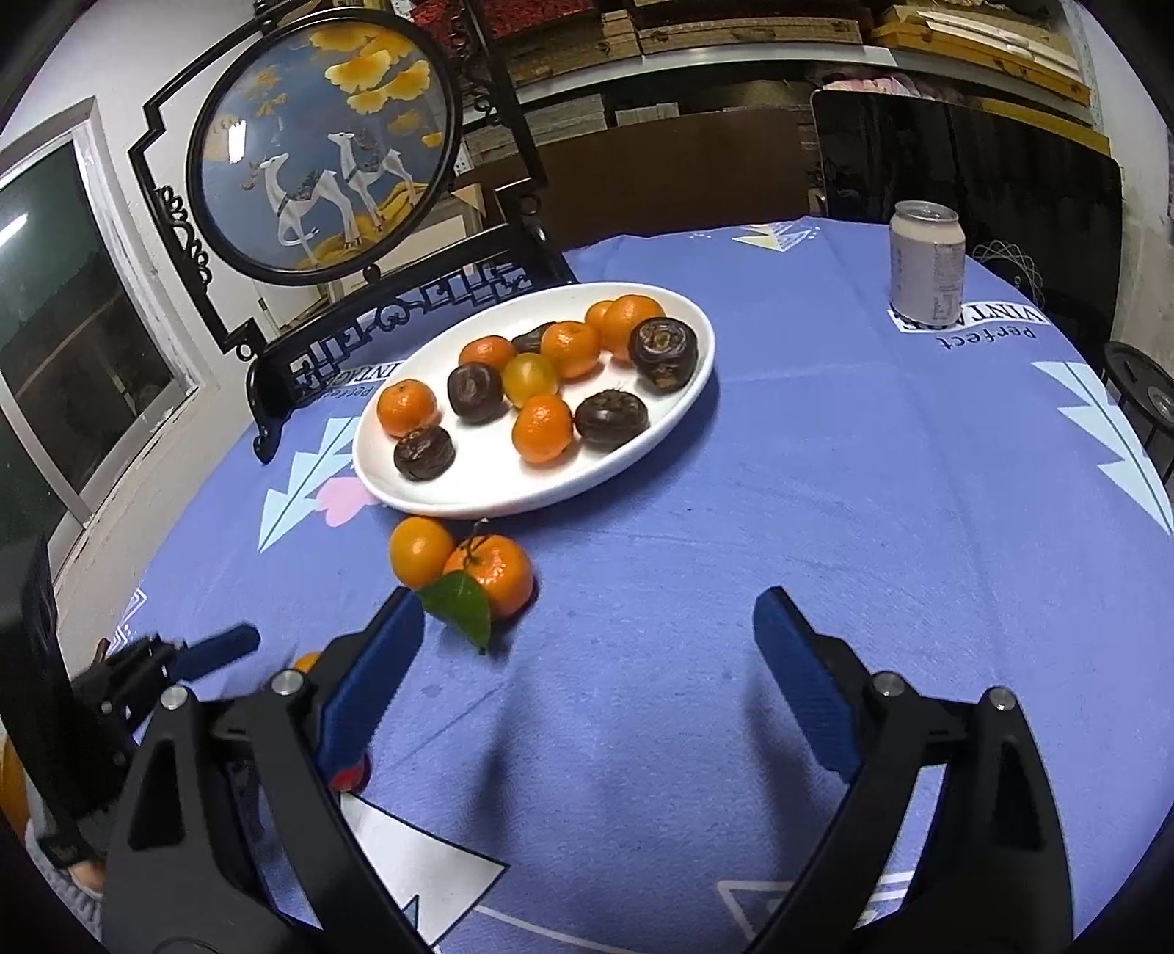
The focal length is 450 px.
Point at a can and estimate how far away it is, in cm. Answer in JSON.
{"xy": [927, 261], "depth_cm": 22.8}
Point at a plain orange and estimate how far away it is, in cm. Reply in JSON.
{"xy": [420, 549], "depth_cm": 20.1}
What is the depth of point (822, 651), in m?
0.080
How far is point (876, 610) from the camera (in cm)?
14.8
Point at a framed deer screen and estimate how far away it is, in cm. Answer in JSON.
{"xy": [323, 140], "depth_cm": 29.5}
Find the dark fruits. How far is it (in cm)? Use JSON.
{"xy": [611, 419], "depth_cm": 23.3}
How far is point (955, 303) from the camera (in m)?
0.242
